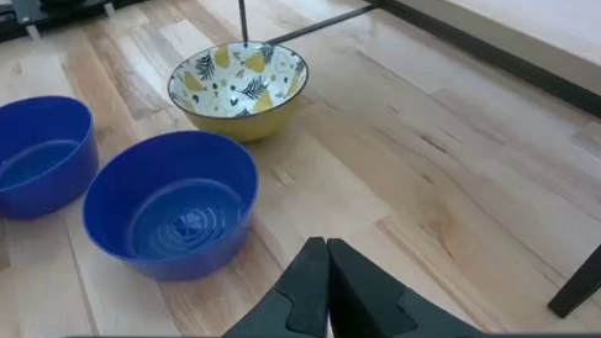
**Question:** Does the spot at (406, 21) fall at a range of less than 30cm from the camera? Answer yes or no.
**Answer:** No

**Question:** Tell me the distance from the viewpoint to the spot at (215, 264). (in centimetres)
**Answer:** 26.3cm

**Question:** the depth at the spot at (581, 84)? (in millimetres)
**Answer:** 175mm

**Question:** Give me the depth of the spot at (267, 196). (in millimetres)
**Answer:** 323mm

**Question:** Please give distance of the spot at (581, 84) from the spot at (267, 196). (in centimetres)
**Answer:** 21.6cm

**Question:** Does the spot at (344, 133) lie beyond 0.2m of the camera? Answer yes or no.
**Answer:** Yes

